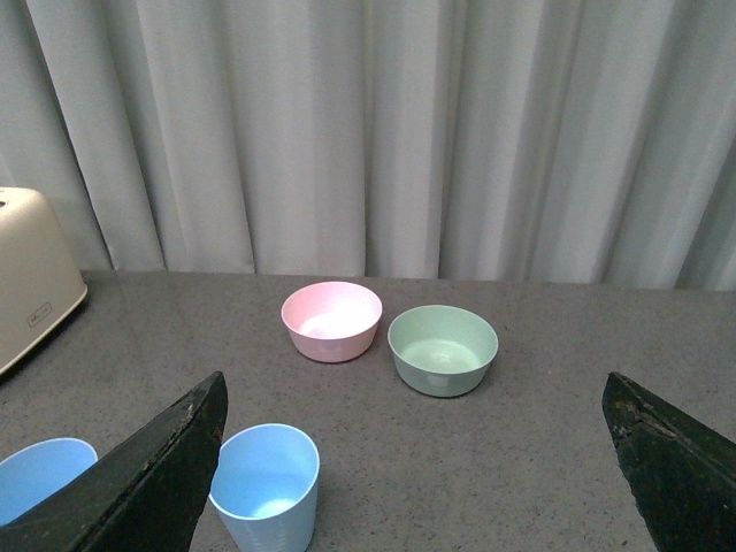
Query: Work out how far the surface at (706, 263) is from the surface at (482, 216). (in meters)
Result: 0.352 m
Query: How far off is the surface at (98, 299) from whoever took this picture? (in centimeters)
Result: 64.8 cm
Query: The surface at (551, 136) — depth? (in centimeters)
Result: 62.3 cm
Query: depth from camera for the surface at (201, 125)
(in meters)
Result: 0.585 m
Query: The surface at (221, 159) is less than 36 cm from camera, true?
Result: no
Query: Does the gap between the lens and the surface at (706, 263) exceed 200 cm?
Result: no
